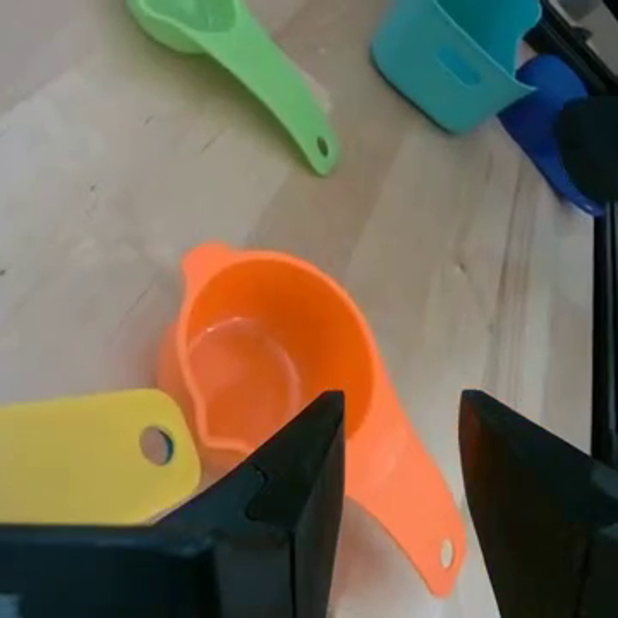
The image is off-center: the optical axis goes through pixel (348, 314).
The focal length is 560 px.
- Please determine the vector pointing from the gripper's fingertips to the handle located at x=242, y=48, with components in centimeters along the camera axes (x right, y up, z backward).
= (-5.9, 14.2, -14.6)
